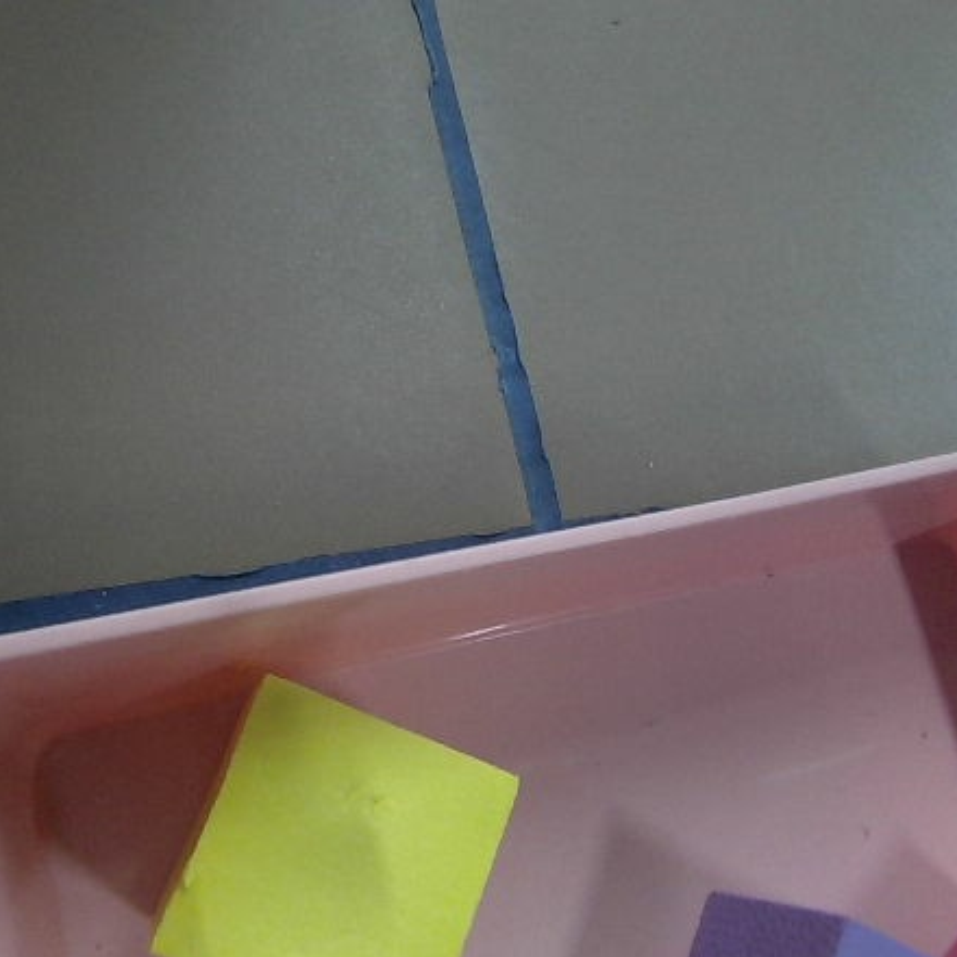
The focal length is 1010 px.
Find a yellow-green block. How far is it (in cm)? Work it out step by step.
Position in the image: (338, 864)
Opposite edges: (210, 814), (475, 913)
Apparent span = √((475 − 210)² + (913 − 814)²) = 283 px
True span ≈ 6.2 cm
Distance = focal length × true span ÷ apparent span = 1010 × 6.2 ÷ 283 = 22.1 cm
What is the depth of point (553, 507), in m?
0.318
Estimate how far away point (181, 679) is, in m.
0.234
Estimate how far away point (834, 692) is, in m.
0.323
